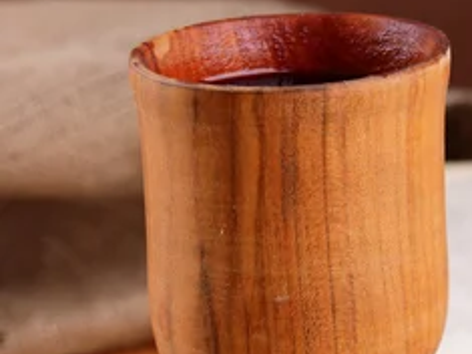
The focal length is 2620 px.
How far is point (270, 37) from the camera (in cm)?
60.1
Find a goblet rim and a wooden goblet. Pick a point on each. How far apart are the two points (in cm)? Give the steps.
Goblet rim: pixel (306, 87), depth ≈ 55.3 cm
Wooden goblet: pixel (300, 322), depth ≈ 57.5 cm
Offset in the image plane ≈ 4.9 cm
Depth offset = 57.5 − 55.3 = 2.2 cm
Total distance = √(offset in the image plane² + depth offset²) = √(4.9² + 2.2²) = 5.4 cm
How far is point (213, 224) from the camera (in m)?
0.568
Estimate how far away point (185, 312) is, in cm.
58.1
